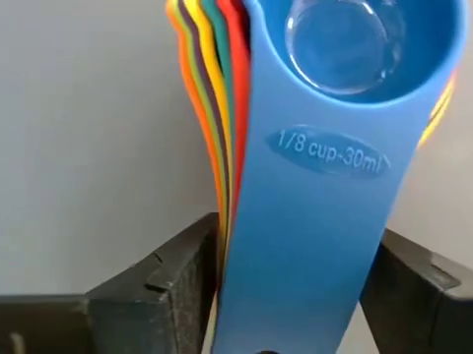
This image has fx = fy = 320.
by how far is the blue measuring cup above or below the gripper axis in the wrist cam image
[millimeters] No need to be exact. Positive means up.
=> 56
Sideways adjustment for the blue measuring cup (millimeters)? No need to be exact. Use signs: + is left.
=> -10
